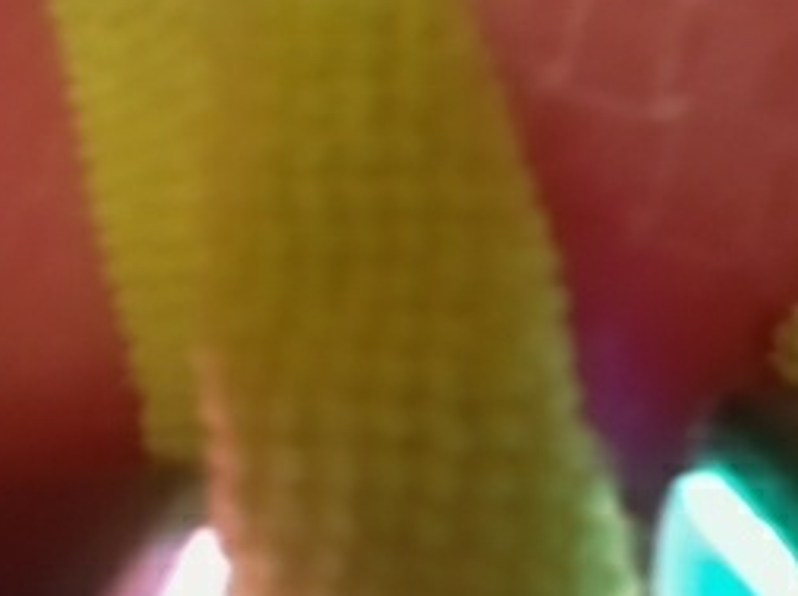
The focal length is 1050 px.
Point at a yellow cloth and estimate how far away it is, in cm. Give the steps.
Position in the image: (326, 238)
Opposite edges: (105, 247), (514, 139)
Apparent size = √((514 - 105)² + (247 - 139)²) = 423 px
True size ≈ 2.8 cm
Distance from the camera = focal length × true size / apparent size = 1050 × 2.8 / 423 = 7.0 cm
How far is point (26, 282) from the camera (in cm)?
7.3
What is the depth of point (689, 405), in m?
0.073
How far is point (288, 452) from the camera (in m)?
0.062
